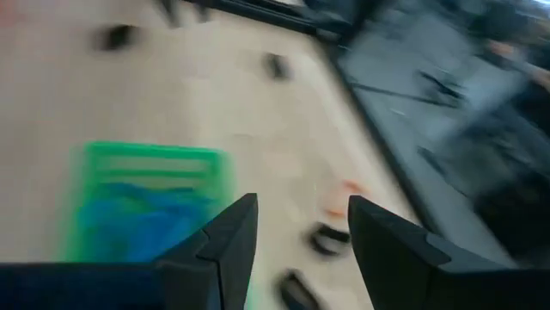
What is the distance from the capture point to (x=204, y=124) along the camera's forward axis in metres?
0.343

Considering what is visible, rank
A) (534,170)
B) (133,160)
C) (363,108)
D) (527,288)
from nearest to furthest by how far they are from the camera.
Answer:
(527,288) → (133,160) → (363,108) → (534,170)

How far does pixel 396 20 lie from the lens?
12.288 feet

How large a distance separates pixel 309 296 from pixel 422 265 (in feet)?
0.734

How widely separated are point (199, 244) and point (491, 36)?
11.733 ft

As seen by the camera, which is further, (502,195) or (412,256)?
(502,195)

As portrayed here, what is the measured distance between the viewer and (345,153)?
1.394 ft

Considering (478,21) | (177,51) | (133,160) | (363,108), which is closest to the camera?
(133,160)

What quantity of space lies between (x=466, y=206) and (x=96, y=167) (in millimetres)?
2551

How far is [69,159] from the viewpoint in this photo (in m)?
0.250

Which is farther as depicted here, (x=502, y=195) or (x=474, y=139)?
(x=474, y=139)

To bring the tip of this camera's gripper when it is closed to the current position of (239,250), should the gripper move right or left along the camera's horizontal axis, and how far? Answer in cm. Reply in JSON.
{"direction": "left", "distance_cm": 2.0}

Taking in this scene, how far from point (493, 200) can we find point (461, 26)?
1.953 m

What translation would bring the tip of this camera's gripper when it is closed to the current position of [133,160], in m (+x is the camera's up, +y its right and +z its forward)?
(0.013, -0.129, 0.122)

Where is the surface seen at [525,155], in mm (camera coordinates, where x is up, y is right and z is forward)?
(-8, 1895, 2081)

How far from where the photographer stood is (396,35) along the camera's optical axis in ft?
12.149

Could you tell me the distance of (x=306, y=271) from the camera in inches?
11.11

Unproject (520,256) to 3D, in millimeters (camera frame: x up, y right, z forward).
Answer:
(-712, 1718, 1929)

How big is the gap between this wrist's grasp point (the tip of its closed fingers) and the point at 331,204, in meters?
0.254

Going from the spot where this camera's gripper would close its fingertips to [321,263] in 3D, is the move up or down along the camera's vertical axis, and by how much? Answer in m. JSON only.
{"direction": "down", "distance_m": 0.097}

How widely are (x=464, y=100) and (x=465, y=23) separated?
866 millimetres

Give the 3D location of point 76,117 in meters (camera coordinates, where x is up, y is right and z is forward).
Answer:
(0.037, -0.200, 0.276)

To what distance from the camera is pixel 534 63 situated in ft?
7.560

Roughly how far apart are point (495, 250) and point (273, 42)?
229.6 cm

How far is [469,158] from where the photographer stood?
7.967ft

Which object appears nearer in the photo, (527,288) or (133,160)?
(527,288)

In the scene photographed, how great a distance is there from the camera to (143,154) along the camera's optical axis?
22.9 cm
